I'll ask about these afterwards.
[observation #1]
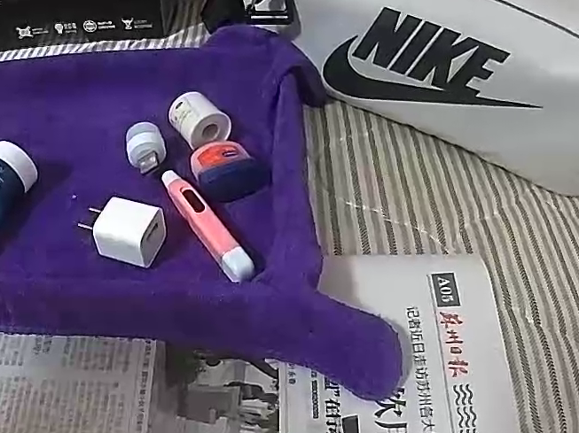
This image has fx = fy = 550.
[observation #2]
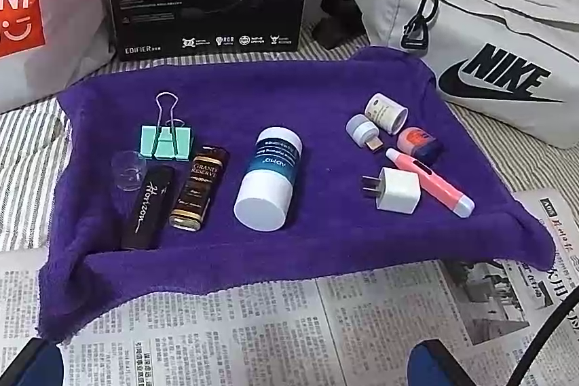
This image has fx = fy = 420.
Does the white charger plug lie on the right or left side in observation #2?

right

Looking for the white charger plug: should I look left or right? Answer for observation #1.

left

